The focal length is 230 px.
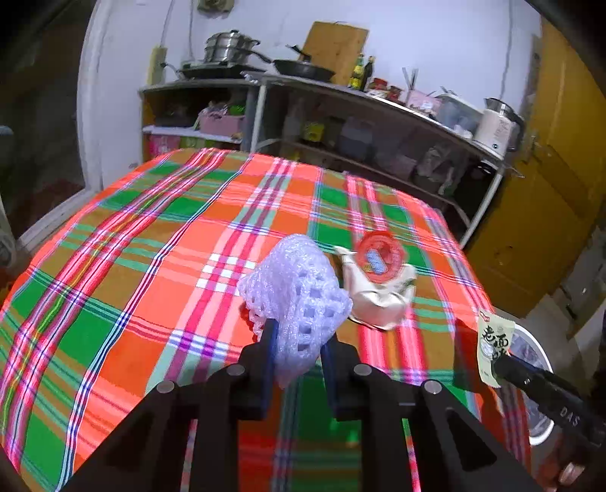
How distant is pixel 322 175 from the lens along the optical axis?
1.320ft

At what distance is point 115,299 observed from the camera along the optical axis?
146 mm

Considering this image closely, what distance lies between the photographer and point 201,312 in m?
0.162

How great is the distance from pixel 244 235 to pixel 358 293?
134 millimetres

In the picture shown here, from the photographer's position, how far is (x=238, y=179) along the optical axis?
1.117 feet

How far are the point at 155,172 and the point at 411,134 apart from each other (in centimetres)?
119.8

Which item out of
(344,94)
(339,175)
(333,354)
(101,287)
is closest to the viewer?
(333,354)

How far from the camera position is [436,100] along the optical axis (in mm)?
685

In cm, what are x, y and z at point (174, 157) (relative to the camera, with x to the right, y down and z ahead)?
(-24.7, -21.0, 37.4)

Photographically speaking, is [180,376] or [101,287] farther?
[101,287]

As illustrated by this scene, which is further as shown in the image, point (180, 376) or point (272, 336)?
point (180, 376)

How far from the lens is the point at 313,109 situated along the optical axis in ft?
3.193

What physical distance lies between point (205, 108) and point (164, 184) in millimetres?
846

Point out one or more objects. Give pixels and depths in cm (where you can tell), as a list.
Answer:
- plaid tablecloth (133, 246): 19.2 cm
- white foam fruit net (295, 295)
- red round lid (381, 255): 19.6 cm

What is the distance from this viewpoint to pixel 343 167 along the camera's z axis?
3.713 feet

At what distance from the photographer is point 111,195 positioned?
24.9cm

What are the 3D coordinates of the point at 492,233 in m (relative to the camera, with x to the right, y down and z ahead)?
(0.946, -0.156, 0.853)

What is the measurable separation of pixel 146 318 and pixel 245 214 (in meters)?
0.167
